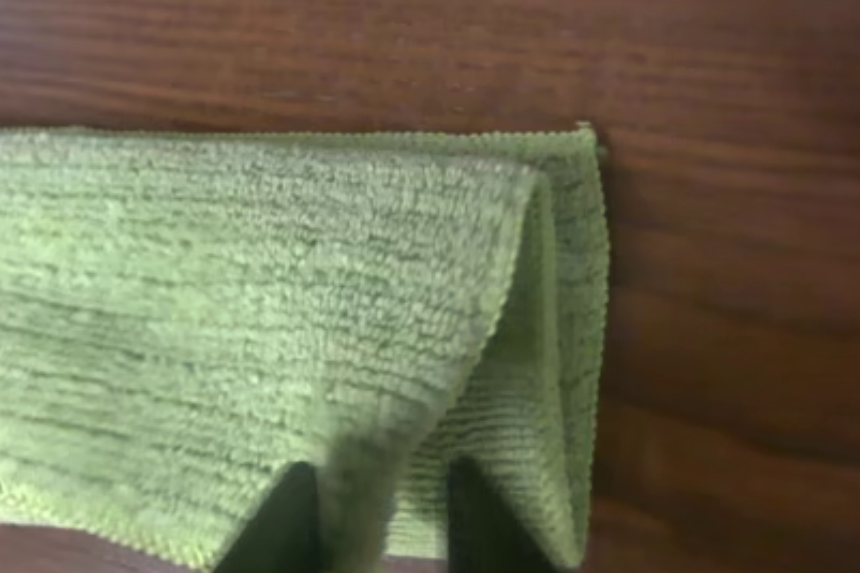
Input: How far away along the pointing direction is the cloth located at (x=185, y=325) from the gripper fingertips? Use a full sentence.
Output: For the fingertips to be even with the cloth located at (x=185, y=325), the arm must advance 2.6 inches.
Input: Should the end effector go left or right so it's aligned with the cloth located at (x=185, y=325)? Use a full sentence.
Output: With the gripper as reference, the cloth located at (x=185, y=325) sits to the left.
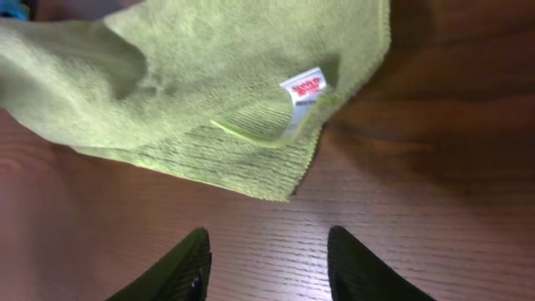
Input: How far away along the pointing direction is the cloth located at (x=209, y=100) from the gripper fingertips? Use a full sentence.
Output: For the fingertips to be even with the cloth located at (x=209, y=100), the arm must advance 3.5 inches.
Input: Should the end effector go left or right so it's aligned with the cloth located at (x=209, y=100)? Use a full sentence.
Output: With the gripper as reference, the cloth located at (x=209, y=100) sits to the left.
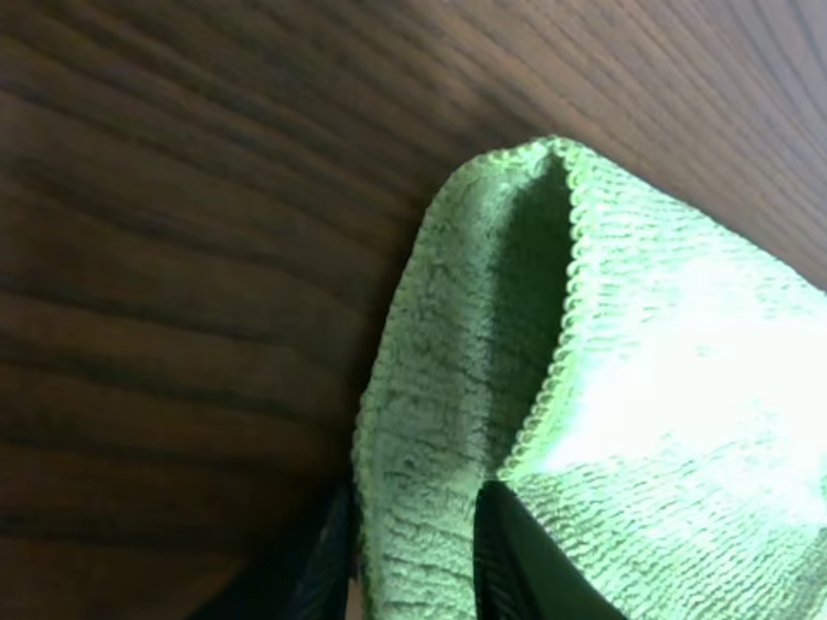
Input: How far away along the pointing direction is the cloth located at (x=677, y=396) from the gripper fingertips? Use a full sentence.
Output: For the fingertips to be even with the cloth located at (x=677, y=396), the arm must advance 1.5 inches.
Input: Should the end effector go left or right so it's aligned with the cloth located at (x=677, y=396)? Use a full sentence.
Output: With the gripper as reference, the cloth located at (x=677, y=396) sits to the right.
